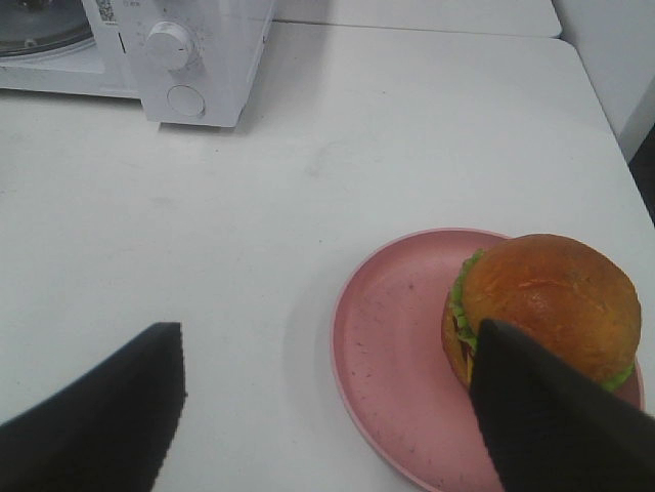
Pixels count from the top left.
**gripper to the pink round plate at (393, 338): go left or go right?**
Right.

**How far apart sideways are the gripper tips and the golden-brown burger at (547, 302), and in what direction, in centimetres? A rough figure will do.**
Right by 13 cm.

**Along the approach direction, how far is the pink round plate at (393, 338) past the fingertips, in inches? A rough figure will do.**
9 in.

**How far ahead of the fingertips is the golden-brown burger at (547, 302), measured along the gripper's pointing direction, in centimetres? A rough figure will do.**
16 cm.

